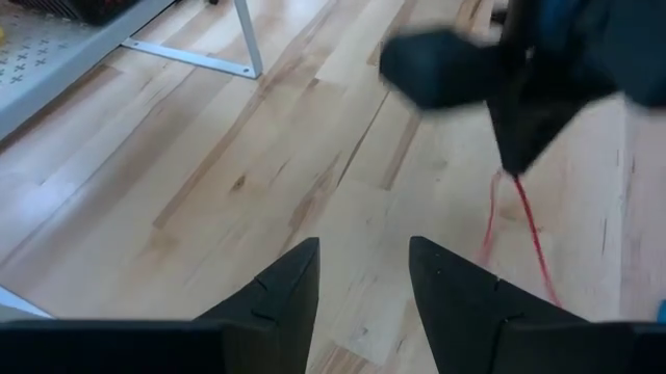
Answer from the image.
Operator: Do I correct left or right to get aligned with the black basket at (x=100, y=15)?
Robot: left
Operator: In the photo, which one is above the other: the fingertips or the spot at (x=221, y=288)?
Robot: The fingertips
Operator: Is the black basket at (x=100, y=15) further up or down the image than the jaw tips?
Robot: Up
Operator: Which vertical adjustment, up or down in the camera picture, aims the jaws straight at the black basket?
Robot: up
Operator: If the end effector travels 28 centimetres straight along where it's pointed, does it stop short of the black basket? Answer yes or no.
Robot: No
